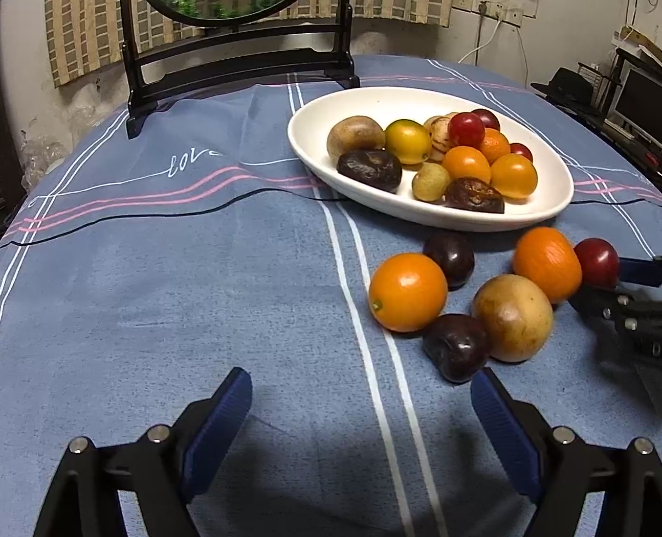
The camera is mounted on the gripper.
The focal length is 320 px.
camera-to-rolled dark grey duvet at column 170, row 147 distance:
Not in this picture.
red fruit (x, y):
column 596, row 261
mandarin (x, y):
column 546, row 263
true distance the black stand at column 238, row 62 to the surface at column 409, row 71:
30 cm.
